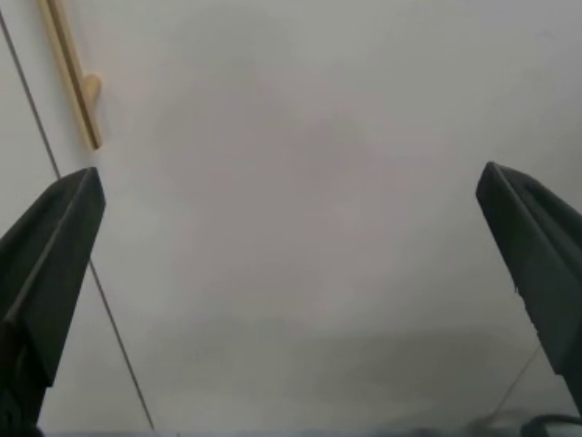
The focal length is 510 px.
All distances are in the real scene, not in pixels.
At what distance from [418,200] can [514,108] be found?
0.262 feet

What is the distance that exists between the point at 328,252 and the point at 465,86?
0.150m

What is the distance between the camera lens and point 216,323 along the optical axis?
1.428 ft

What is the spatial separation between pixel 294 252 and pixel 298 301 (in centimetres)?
6.6

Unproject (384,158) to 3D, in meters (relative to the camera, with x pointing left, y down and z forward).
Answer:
(-0.056, -0.036, 0.306)

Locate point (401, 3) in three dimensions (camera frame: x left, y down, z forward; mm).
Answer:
(-52, -101, 237)

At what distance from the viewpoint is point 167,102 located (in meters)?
0.267

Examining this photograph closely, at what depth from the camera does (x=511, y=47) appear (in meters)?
0.257

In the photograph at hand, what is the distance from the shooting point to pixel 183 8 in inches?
9.10

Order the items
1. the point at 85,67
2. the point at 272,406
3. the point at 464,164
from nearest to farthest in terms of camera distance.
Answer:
the point at 85,67, the point at 464,164, the point at 272,406

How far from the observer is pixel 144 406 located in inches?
22.33

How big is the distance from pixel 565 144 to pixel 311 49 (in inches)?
6.56

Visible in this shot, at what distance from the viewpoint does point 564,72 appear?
27.0 cm

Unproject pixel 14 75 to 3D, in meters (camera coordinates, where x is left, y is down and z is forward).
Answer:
(0.143, -0.074, 0.250)

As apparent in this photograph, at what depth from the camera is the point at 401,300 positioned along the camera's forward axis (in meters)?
0.420

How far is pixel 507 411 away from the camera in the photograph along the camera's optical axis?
0.615 metres

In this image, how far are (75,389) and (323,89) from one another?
0.438 meters

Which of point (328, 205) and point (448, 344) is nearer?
point (328, 205)

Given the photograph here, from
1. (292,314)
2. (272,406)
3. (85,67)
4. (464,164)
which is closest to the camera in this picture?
(85,67)

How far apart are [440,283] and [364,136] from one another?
167 millimetres

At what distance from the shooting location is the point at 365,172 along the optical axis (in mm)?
314

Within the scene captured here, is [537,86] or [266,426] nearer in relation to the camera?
[537,86]
